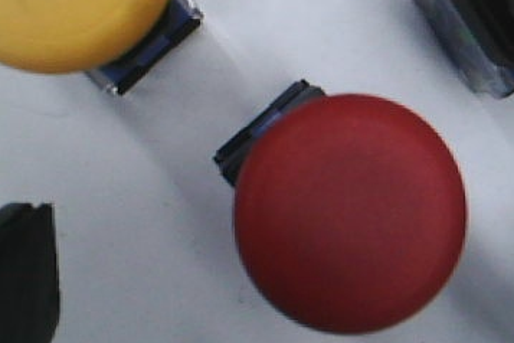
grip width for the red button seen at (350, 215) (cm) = 3.8
